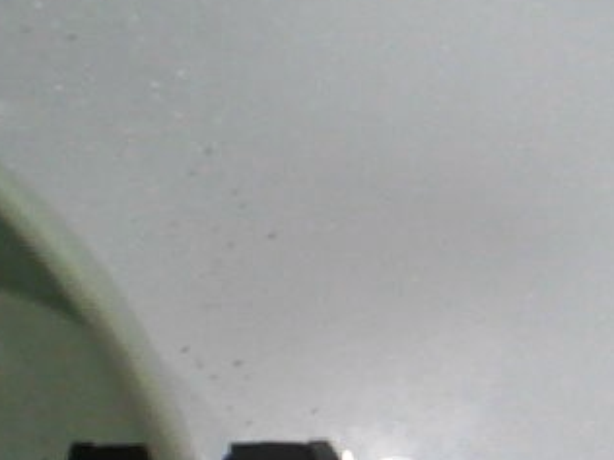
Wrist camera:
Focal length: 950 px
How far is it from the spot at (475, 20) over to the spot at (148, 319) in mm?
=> 80 mm
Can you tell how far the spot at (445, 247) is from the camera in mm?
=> 181 mm
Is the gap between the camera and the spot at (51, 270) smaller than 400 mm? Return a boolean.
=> True
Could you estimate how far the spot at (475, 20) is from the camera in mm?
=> 179 mm
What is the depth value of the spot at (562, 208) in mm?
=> 183 mm
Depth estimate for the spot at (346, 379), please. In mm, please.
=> 181 mm
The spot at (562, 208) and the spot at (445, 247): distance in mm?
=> 22 mm
